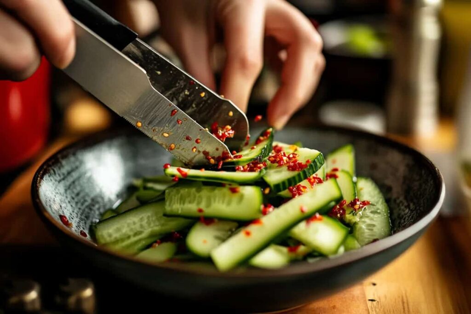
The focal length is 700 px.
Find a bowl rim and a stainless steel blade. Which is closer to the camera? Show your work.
Bowl rim: at (251, 271), depth ≈ 33.1 cm
Stainless steel blade: at (139, 98), depth ≈ 40.3 cm
Compare the depths: 33.1 < 40.3
Closer: bowl rim
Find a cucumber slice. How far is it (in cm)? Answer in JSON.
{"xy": [273, 226], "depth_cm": 36.8}
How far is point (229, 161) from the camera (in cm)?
41.0
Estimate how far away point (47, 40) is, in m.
0.366
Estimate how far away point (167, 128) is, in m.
0.413
